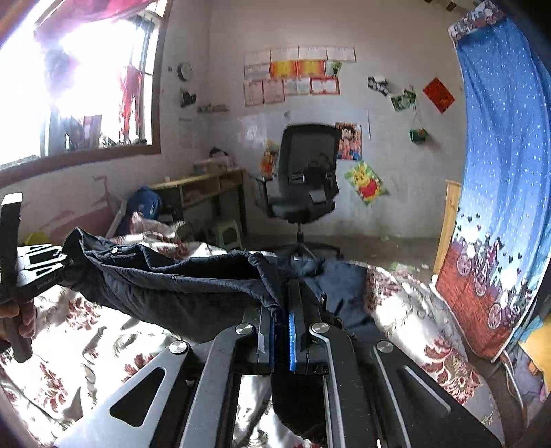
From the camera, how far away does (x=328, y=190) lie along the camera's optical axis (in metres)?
1.324

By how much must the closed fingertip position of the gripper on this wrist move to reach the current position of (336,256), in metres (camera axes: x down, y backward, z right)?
(0.161, -1.530, 0.480)

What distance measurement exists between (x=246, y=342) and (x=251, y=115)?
224.6 centimetres

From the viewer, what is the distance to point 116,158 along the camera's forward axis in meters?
0.971

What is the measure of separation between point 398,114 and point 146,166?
2.279 metres

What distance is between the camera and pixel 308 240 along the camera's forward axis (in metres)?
2.104

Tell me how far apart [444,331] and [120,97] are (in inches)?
74.07

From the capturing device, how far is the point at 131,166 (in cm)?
110.3

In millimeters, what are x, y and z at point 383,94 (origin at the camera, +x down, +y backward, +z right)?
(-1368, -1571, 1054)

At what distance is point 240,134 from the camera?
2.015 m

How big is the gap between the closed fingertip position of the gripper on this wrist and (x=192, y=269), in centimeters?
5.5

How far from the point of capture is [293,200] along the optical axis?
1.241m

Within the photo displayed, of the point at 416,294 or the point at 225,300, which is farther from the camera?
the point at 416,294

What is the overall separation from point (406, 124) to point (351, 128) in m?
0.599

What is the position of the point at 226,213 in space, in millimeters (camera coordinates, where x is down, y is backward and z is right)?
(-208, -2318, -566)

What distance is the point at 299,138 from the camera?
1099mm

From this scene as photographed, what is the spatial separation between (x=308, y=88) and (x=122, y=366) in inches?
91.13

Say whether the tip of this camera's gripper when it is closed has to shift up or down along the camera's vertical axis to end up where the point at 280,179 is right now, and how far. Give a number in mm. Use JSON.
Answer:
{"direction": "up", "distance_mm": 340}

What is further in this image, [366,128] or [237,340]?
[366,128]

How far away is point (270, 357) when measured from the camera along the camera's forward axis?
2.65 inches

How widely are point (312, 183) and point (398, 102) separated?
1.438 m

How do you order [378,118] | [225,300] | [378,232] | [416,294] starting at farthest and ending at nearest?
[378,232], [378,118], [416,294], [225,300]

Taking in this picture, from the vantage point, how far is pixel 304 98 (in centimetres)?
177.4

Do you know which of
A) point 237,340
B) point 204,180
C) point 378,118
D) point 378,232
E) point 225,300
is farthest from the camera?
point 378,232

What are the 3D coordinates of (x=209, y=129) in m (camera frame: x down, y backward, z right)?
(-1.121, -2.038, -0.738)

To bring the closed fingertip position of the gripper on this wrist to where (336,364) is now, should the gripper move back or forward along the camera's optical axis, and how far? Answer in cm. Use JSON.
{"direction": "back", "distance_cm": 7.2}

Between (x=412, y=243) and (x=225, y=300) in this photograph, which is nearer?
(x=225, y=300)
